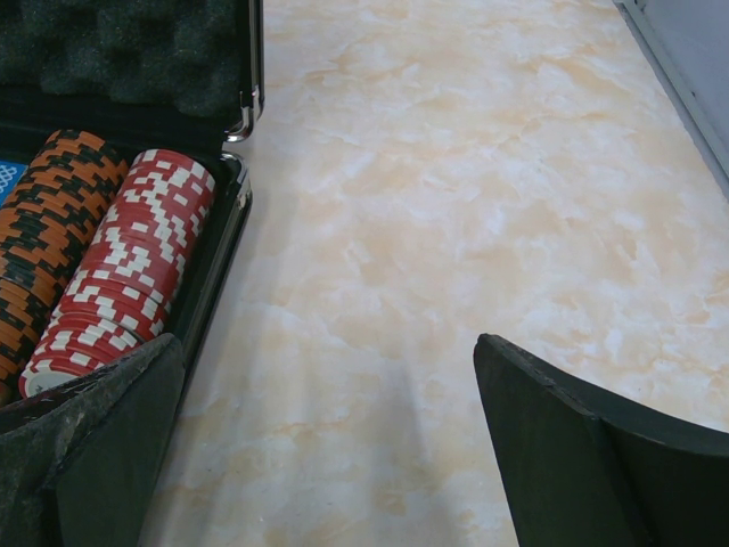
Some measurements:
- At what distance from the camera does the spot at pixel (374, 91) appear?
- I'd say 31.7 cm.
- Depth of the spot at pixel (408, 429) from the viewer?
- Maybe 20.5 cm.
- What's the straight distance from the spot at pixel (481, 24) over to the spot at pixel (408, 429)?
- About 30.6 cm.
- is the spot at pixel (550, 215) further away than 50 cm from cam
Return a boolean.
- false
